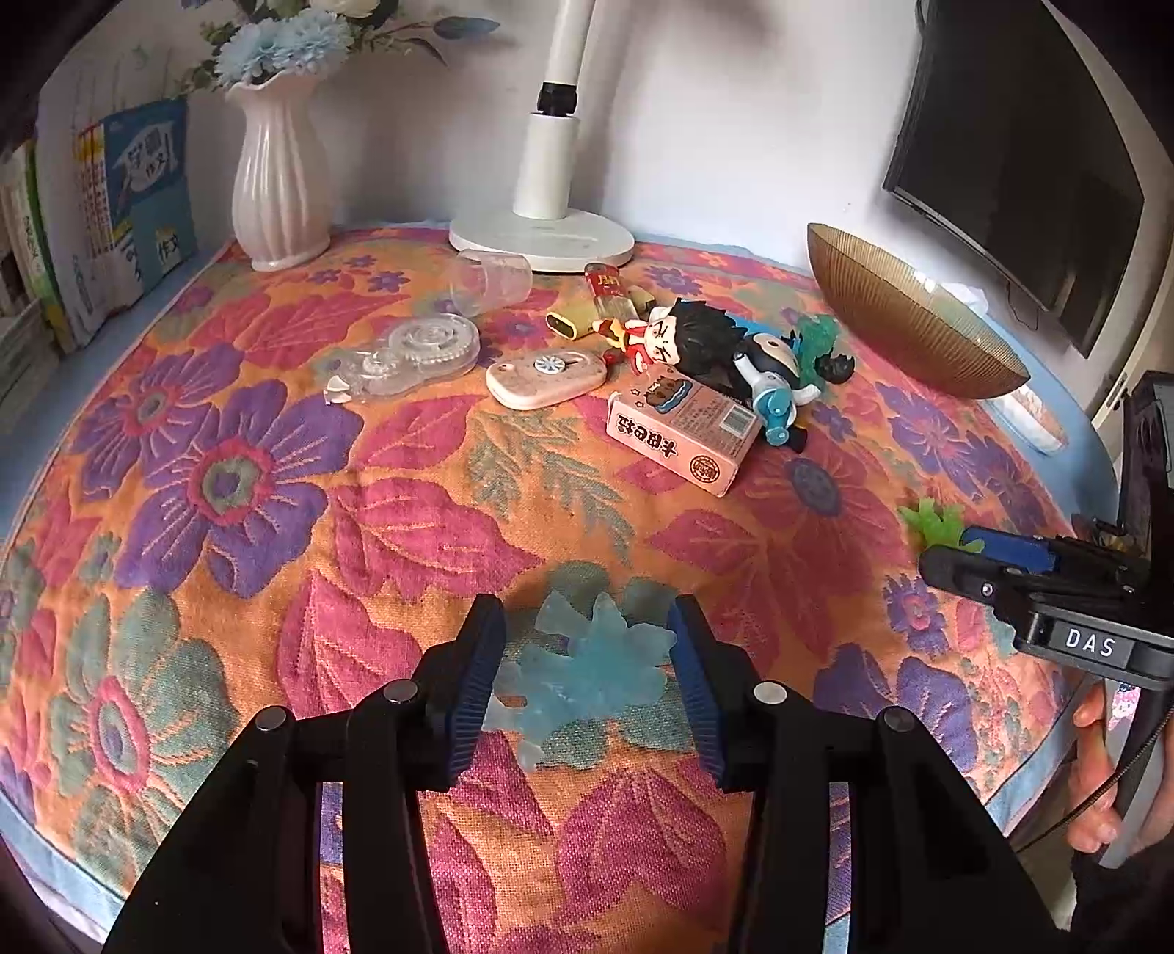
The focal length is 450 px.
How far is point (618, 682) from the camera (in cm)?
11.2
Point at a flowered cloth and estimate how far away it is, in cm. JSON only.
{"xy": [226, 544], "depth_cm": 11.9}
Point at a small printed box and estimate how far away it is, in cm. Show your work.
Position in the image: (679, 422)
Edges: (622, 391), (743, 458)
Apparent size = sqrt((743 - 622)^2 + (458 - 391)^2) = 138 px
True size: about 5.5 cm
Depth = focal length * true size / apparent size = 450 * 5.5 / 138 = 17.9 cm
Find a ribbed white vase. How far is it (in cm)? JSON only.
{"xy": [283, 203], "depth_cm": 22.9}
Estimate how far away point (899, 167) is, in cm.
29.6
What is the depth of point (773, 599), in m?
0.145
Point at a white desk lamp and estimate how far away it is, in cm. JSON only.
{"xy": [556, 236], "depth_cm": 31.9}
